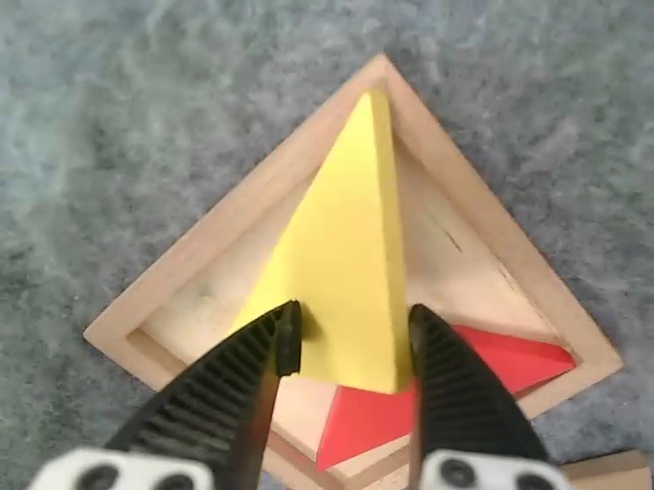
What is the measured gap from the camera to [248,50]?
0.375 ft

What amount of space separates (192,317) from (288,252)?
4.5 centimetres

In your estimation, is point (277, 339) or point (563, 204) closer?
point (277, 339)

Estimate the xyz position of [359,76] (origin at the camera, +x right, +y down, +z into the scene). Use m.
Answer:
(0.005, -0.040, 0.109)

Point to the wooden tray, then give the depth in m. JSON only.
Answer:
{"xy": [162, 296], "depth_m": 0.138}

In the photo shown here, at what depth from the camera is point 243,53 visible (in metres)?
0.12

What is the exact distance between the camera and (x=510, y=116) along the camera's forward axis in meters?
0.12

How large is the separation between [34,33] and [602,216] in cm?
15.8

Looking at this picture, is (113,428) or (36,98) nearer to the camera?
(36,98)

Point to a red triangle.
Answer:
[410,403]

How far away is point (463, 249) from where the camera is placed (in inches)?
5.35

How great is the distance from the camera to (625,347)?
153mm

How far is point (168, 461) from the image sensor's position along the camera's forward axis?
7.4 centimetres

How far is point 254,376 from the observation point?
9.7cm

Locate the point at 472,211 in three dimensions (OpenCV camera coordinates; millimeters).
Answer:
(37, -9, 125)

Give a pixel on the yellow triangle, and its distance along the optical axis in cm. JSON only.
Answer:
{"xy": [348, 235], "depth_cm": 11.1}

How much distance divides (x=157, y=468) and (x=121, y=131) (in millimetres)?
88

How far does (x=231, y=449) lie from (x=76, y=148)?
94mm

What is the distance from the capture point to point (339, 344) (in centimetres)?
11.8
